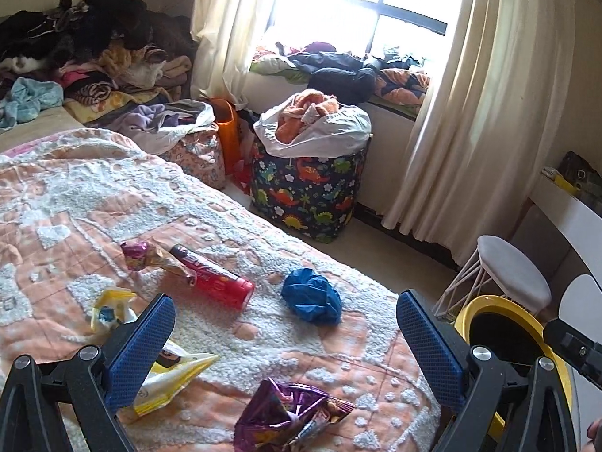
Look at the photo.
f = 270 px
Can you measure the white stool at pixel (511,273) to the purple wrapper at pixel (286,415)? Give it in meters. around 0.782 m
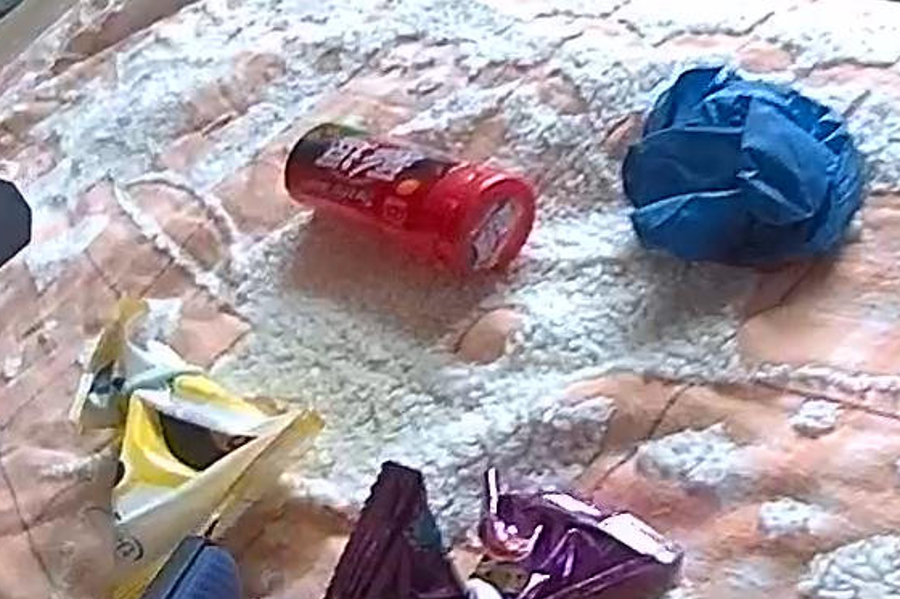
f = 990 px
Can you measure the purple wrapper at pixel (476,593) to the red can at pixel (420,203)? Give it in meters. around 0.128 m
